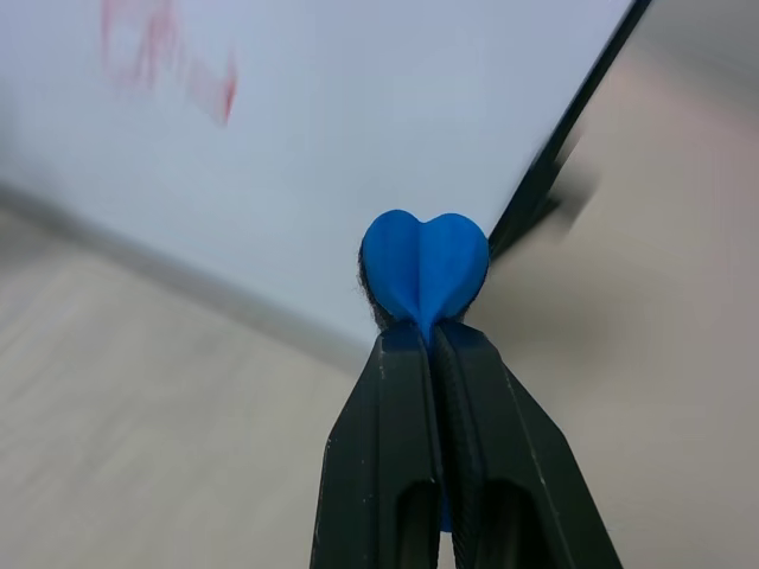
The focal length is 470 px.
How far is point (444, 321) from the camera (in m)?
0.10
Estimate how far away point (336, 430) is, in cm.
6.8
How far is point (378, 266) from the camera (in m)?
0.10
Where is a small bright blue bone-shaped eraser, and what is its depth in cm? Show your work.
Pixel: (425, 269)
Edge pixels: (373, 221), (471, 300)
Span in the image = √((471 - 373)² + (300 - 221)²) = 126 px
Real span ≈ 2.9 cm
Depth = focal length · real span / span in the image = 470 · 2.9 / 126 = 10.8 cm
